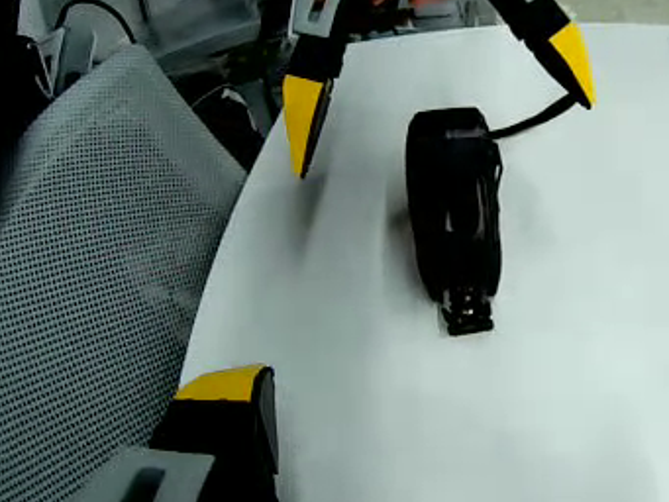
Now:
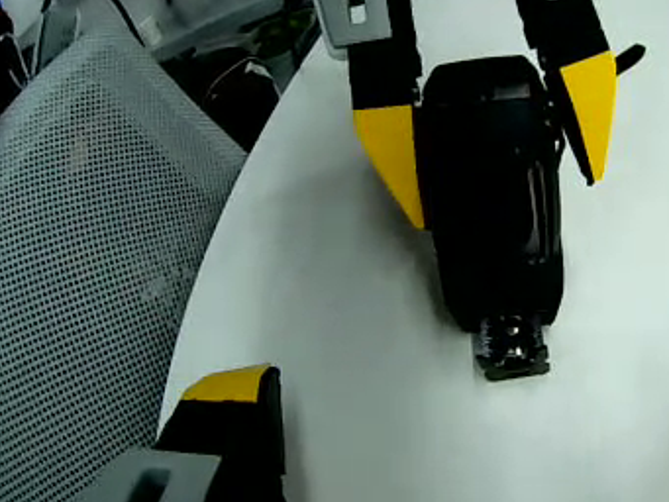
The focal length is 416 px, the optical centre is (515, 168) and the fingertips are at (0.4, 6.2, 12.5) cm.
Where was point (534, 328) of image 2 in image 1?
[482, 296]
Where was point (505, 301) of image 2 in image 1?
[462, 277]
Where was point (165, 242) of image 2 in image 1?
[173, 247]
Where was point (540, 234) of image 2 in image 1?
[484, 227]
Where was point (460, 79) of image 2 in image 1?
[428, 122]
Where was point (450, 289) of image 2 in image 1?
[423, 270]
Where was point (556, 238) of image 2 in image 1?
[495, 231]
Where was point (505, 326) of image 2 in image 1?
[461, 294]
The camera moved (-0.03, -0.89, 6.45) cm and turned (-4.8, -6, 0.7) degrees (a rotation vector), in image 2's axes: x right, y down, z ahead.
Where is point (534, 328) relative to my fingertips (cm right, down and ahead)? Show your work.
Same point in image 1: (482, 296)
Lens distortion: small
Corrected for the turn = (482, 296) rotated by (4.8, 6, -0.7) degrees = (527, 259)
Disparity in y = 259 - 328 = -69 px
Pixels from centre = 259 - 168 = 91 px
Depth = (focal length * move down - pixels from centre * move ahead) / disparity = (416 * (-0.89) - 91 * 6.45) / (-69) = (-370.24 - 586.95) / (-69) = -957.19 / (-69) = 13.9 cm
Right of the camera ~ 0.7 cm
Down from the camera ~ 5.7 cm
Offset = (right, down, depth) - fingertips = (0.7, 5.7, 13.9) - (0.4, 6.2, 12.5) = (0.3, -0.5, 1.4) cm
Between the fingers? maybe
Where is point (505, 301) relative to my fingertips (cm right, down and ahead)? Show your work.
Same point in image 1: (462, 277)
Lens distortion: small
Corrected for the turn = (462, 277) rotated by (4.8, 6, -0.7) degrees = (508, 240)
Disparity in y = 240 - 301 = -61 px
Pixels from centre = 240 - 168 = 72 px
Depth = (focal length * move down - pixels from centre * move ahead) / disparity = (416 * (-0.89) - 72 * 6.45) / (-61) = (-370.24 - 464.4) / (-61) = -834.64 / (-61) = 13.7 cm
Right of the camera = (x - centre x) * depth / focal length = (505 - 515) * 13.7 / 416 = -0.3 cm
Down from the camera = (y - centre y) * depth / focal length = (301 - 168) * 13.7 / 416 = 4.4 cm
Offset = (right, down, depth) - fingertips = (-0.3, 4.4, 13.7) - (0.4, 6.2, 12.5) = (-0.7, -1.8, 1.2) cm
Between the fingers? maybe
